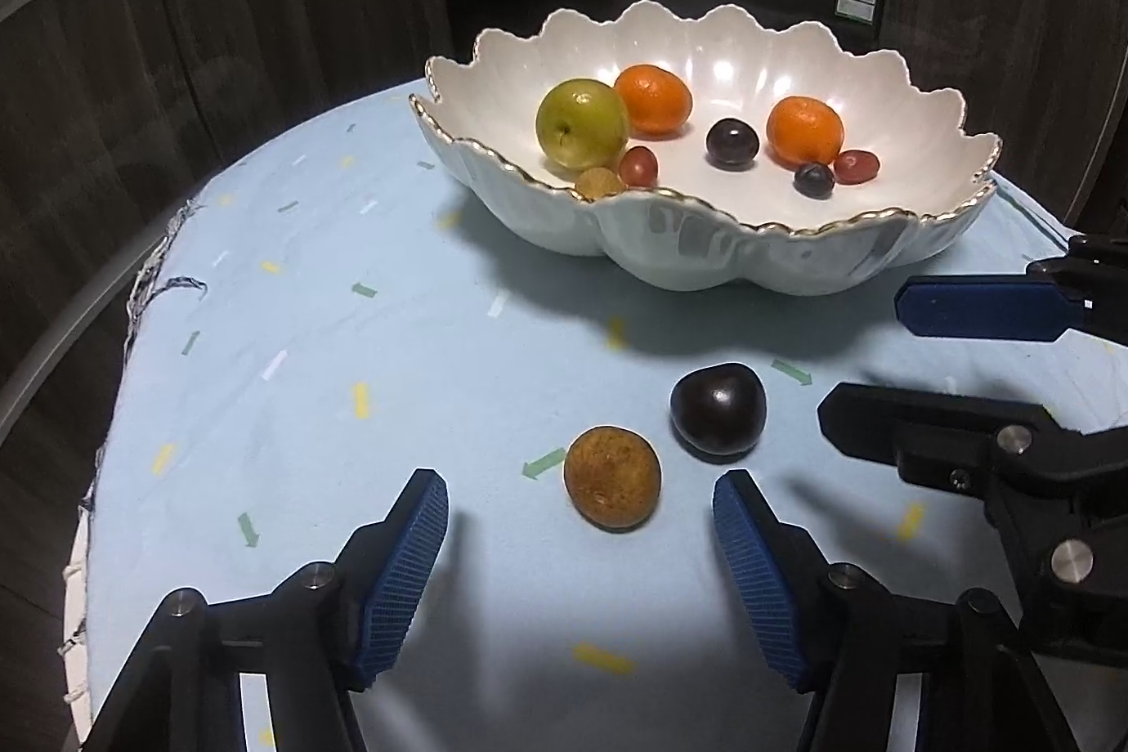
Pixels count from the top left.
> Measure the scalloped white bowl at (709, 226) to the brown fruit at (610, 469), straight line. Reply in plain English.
Straight-line distance, the scalloped white bowl at (709, 226) to the brown fruit at (610, 469): 67 mm.
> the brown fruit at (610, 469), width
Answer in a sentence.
The true width of the brown fruit at (610, 469) is 25 mm.
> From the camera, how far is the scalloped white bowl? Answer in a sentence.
The distance between the lens and the scalloped white bowl is 122 mm.
